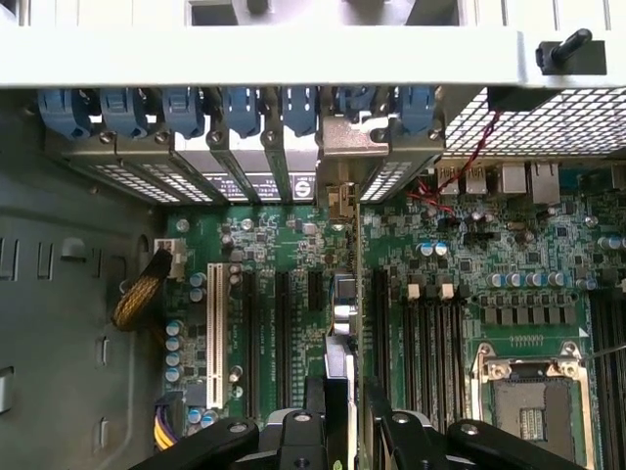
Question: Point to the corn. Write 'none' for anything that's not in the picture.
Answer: none

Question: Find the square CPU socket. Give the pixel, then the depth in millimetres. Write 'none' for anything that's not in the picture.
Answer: [533, 400], 241 mm

